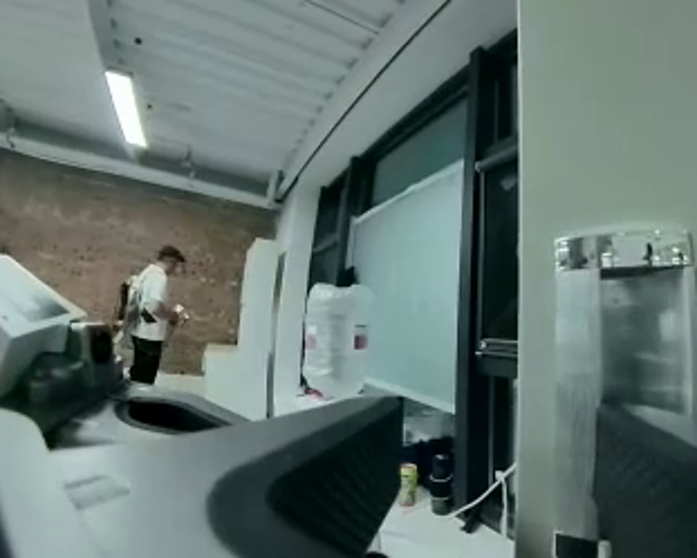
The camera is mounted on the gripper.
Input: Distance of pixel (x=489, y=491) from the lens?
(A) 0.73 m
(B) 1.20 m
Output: B
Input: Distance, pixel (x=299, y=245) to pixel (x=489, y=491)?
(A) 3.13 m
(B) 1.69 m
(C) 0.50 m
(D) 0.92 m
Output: A
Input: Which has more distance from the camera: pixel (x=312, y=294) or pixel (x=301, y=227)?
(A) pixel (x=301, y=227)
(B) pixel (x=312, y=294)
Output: A
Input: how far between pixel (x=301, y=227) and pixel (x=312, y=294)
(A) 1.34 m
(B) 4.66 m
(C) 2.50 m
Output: C
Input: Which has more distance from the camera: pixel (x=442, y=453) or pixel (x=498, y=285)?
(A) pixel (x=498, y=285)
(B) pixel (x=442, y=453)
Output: B
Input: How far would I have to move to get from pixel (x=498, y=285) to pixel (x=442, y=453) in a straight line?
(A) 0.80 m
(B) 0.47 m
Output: A
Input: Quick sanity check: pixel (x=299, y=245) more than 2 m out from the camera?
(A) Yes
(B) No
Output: A
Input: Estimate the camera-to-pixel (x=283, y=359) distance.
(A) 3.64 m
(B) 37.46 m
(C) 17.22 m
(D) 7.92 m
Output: A
